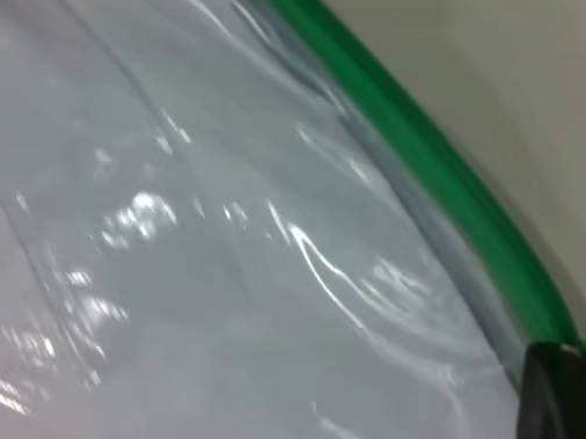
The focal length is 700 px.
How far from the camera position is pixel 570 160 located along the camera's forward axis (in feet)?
0.508

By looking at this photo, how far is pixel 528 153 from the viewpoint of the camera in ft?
0.521

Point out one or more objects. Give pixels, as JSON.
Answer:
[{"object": "green strip", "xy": [410, 133]}]

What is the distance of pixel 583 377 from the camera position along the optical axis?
0.363 feet

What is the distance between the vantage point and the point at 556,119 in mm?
157

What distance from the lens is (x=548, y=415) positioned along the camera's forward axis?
0.369 feet
